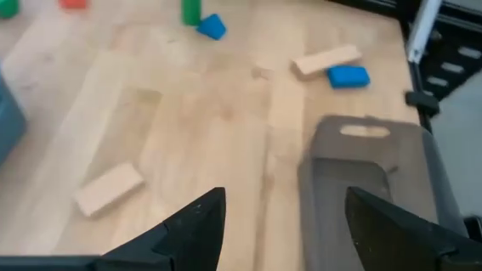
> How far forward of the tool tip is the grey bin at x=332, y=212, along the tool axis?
About 18.4 centimeters along the axis.
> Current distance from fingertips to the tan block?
About 22.7 centimeters.
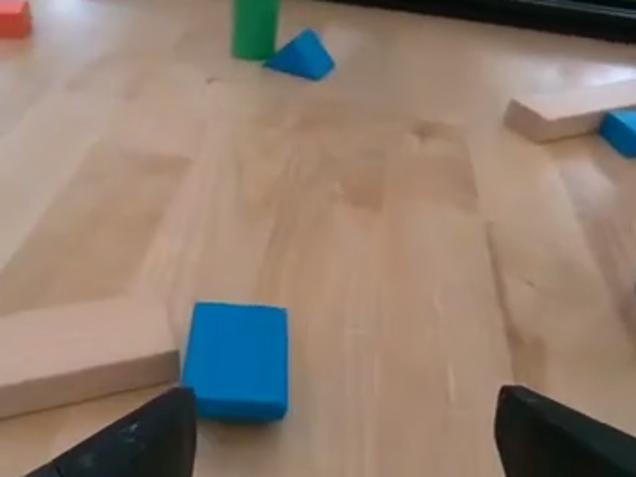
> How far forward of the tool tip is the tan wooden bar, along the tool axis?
About 5.9 centimeters along the axis.
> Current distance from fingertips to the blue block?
About 6.2 centimeters.
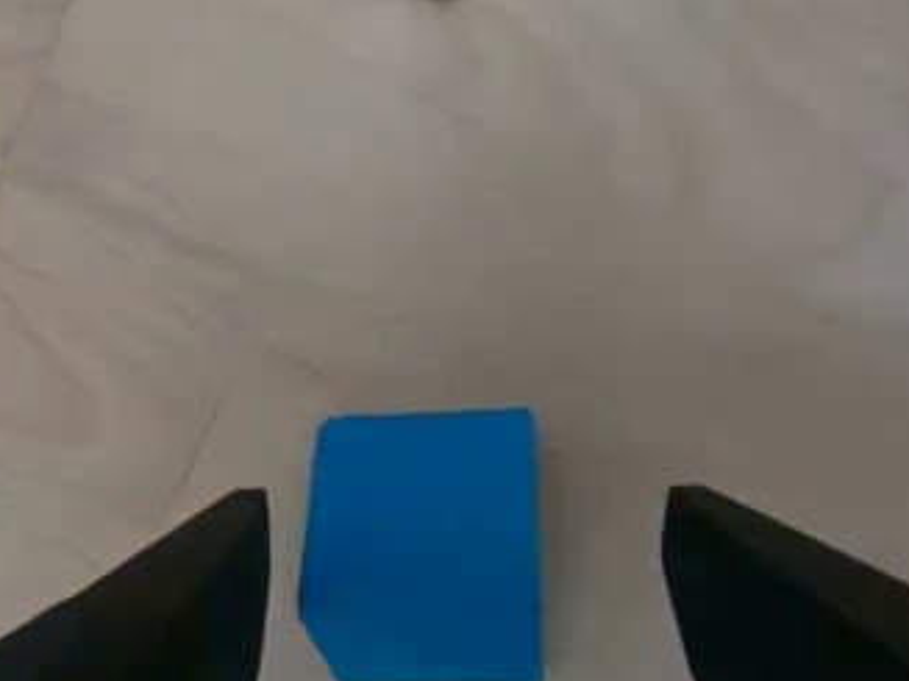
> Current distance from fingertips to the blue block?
About 0.6 centimeters.
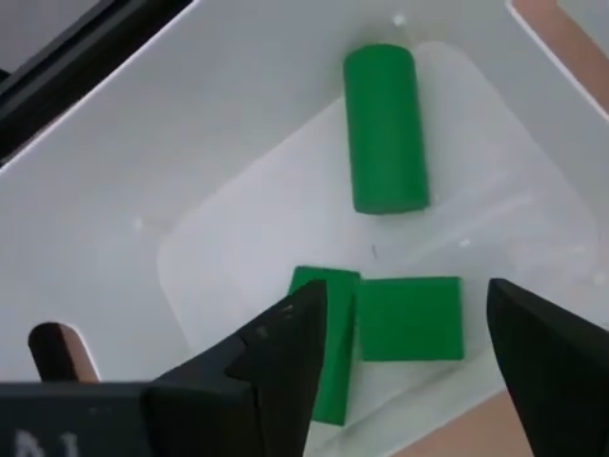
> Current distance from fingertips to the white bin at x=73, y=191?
About 12.1 centimeters.
